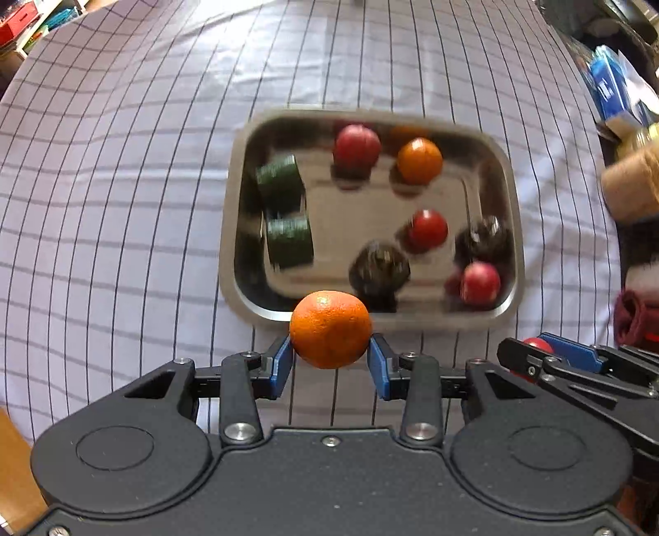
[request] Which way along the image's horizontal axis does the mandarin located at (330, 329) need to go to meet the steel tray located at (517, 264)? Reply with left or right.
[reply] right
[request] Does the mandarin located at (330, 329) measure narrower than 8.3cm? Answer yes or no.
[reply] yes
[request] The steel tray located at (517, 264) stays put; to reach it, must the mandarin located at (330, 329) move farther from the camera or closer to it?
[reply] farther
